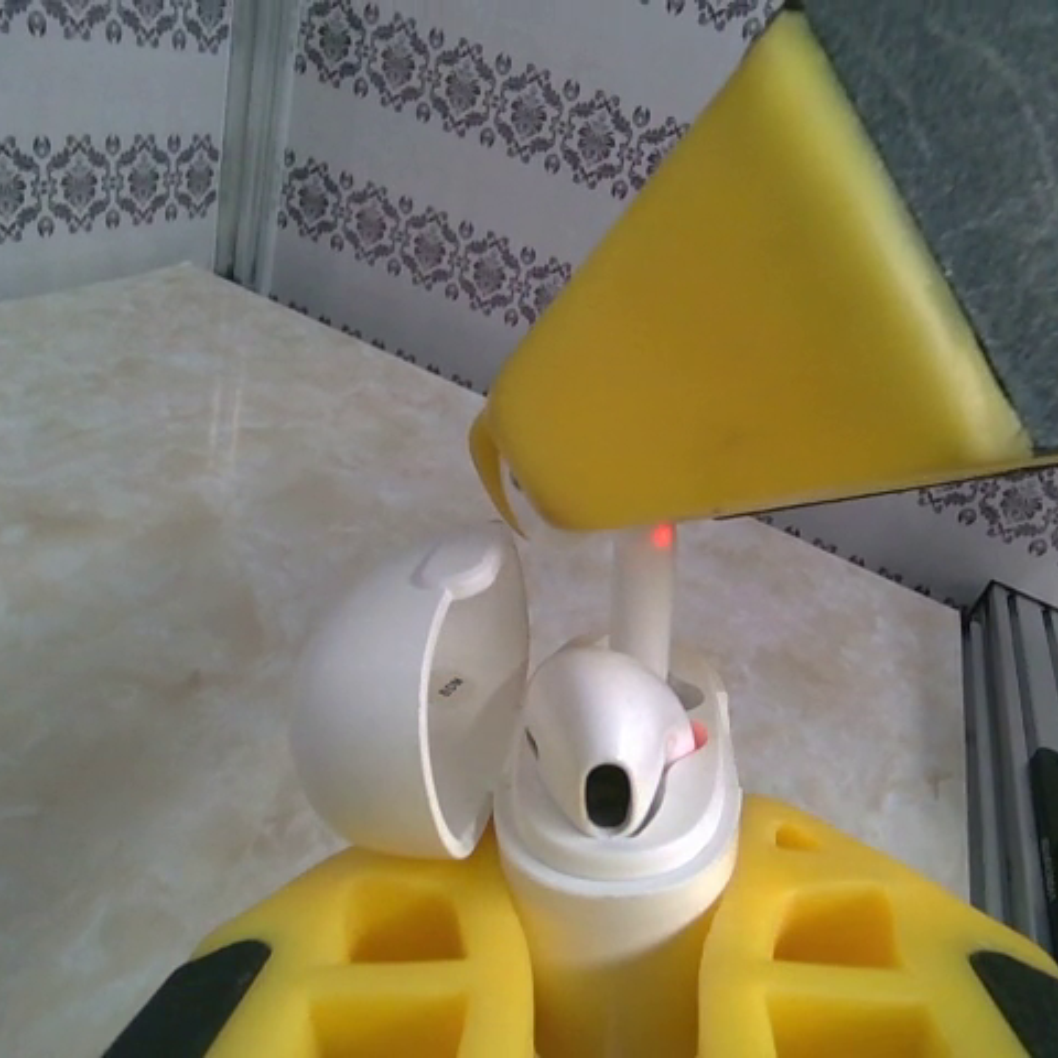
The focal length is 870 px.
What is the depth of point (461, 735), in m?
0.072
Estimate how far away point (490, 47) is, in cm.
67.3
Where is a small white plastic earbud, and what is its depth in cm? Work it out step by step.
Pixel: (607, 721)
Opposite edges: (555, 800), (643, 666)
Apparent size = √((643 - 555)² + (800 - 666)²) = 160 px
True size ≈ 1.3 cm
Distance from the camera = focal length · true size / apparent size = 870 · 1.3 / 160 = 7.1 cm
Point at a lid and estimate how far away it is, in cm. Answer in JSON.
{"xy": [415, 671], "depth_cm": 6.4}
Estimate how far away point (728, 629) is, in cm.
53.9
